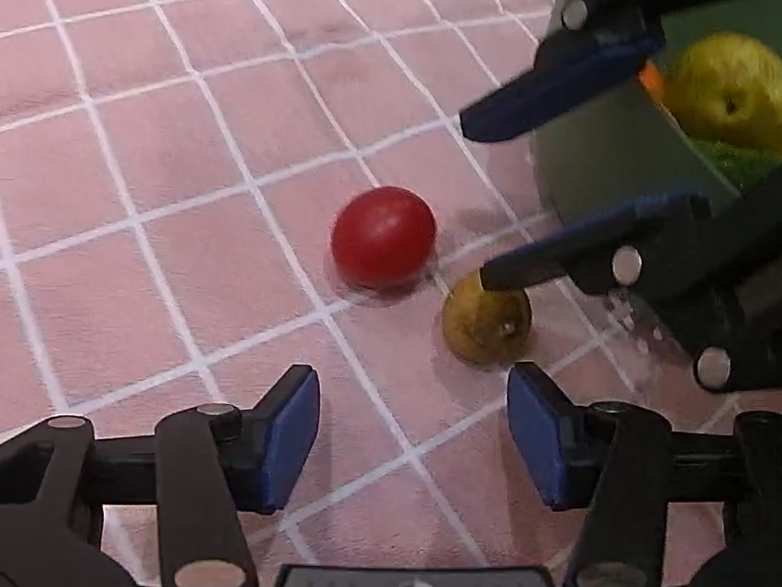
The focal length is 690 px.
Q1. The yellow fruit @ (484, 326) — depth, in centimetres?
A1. 18.6 centimetres

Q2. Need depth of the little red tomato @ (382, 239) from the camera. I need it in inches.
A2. 7.5 inches

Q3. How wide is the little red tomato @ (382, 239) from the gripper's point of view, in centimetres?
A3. 3.0 centimetres

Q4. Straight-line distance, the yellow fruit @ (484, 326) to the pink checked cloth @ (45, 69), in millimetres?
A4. 168 millimetres

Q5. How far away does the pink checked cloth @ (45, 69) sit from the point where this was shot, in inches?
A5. 8.1 inches

